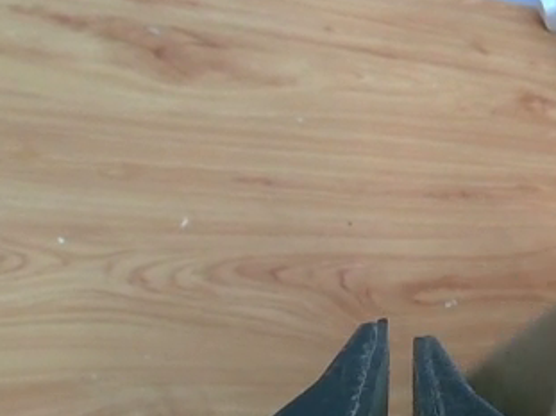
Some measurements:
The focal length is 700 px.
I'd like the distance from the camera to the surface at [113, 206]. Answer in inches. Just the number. 15.7
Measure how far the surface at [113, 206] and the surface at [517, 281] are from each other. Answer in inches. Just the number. 10.1
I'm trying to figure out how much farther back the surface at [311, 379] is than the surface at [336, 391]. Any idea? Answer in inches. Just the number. 10.1
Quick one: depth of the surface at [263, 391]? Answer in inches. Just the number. 13.8
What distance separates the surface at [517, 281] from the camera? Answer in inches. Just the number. 17.7
